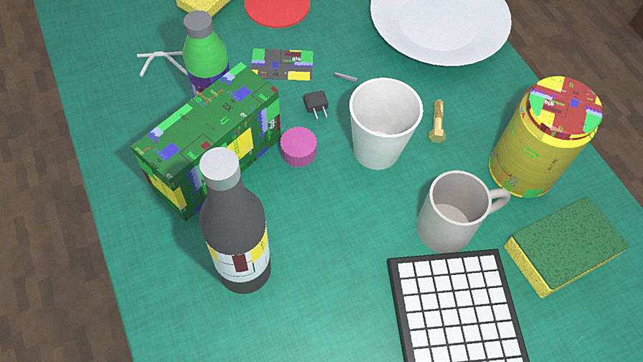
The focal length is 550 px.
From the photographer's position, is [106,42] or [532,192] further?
[106,42]

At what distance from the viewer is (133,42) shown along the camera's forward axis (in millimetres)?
789

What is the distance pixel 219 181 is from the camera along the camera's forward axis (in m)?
0.422

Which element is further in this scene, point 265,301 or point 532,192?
point 532,192

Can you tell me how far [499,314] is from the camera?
0.596 m

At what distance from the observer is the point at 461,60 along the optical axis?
2.524ft

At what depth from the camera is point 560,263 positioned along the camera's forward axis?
60.8cm

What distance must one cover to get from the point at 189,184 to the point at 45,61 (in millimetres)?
1591

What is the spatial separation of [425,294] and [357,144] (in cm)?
19.2

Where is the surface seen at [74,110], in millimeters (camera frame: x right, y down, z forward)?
(-326, -92, 727)

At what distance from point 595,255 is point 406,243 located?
0.684 feet

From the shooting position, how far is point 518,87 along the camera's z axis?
773 mm

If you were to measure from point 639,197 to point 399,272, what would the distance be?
1436 millimetres

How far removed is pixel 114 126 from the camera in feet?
2.353

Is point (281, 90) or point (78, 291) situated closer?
point (281, 90)

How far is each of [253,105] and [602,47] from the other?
1847 mm

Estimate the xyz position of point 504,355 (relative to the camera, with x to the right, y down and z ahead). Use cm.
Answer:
(19.1, 18.3, 57.7)

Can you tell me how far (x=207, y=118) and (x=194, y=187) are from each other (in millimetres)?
79

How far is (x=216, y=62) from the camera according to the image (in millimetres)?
627

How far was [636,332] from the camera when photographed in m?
0.609

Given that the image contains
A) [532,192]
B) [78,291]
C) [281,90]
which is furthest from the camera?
[78,291]

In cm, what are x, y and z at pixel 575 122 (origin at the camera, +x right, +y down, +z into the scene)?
(26.3, -6.0, 57.1)

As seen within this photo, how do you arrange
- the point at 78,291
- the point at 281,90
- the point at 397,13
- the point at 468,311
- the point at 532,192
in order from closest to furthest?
1. the point at 468,311
2. the point at 532,192
3. the point at 281,90
4. the point at 397,13
5. the point at 78,291
